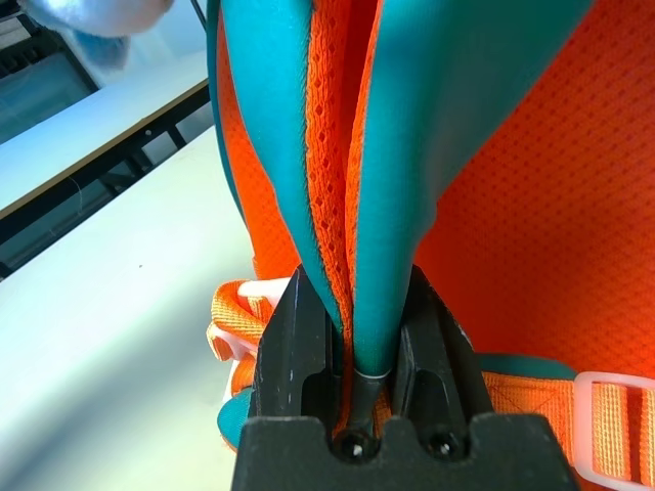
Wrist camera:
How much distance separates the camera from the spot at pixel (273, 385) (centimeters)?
7.7 centimeters
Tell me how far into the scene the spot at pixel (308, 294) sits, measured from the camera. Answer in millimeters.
95 millimeters
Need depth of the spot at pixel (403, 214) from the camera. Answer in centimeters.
7.5 centimeters
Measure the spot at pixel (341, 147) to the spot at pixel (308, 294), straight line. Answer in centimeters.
3.6 centimeters
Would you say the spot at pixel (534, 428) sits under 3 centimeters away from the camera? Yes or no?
no
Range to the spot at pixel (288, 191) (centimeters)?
7.9 centimeters
